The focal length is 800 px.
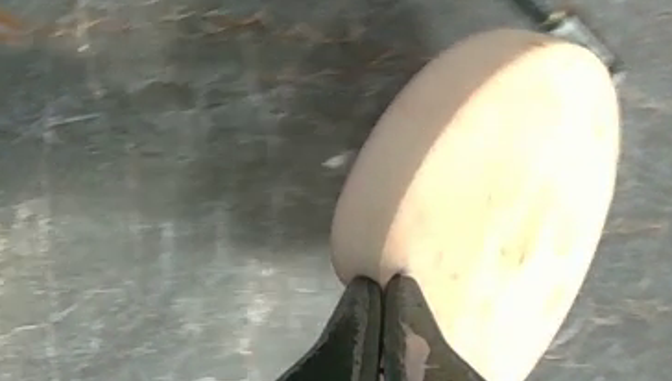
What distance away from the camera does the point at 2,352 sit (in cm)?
17.1

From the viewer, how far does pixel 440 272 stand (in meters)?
0.148

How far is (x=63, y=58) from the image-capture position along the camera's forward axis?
15.6 centimetres

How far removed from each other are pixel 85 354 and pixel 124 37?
0.233 feet

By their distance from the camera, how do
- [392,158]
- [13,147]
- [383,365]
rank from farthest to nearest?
[13,147] > [392,158] > [383,365]

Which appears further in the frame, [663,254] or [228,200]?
[663,254]

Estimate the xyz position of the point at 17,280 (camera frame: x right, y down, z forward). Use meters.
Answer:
(-0.064, 0.018, 0.167)

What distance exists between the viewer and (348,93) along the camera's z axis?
0.641ft

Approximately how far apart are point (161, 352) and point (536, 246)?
0.301 feet

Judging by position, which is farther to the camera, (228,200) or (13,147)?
(228,200)

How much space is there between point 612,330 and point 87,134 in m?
0.222

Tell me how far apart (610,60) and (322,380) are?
0.601 feet

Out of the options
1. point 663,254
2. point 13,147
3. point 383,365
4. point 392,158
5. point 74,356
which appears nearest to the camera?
point 383,365

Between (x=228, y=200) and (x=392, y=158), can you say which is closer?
(x=392, y=158)

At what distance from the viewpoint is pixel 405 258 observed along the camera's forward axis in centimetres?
14.0

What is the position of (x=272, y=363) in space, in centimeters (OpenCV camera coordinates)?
(-1.6, 4.6, 21.3)

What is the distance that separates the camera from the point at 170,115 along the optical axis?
17.2cm

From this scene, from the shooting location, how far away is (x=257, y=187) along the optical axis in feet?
0.626

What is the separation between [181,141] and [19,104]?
3.4 centimetres

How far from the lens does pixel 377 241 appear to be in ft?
0.447

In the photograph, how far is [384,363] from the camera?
0.335 ft

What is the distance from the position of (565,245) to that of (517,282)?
0.053 feet

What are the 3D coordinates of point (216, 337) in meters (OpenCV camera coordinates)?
(-0.029, 0.036, 0.200)
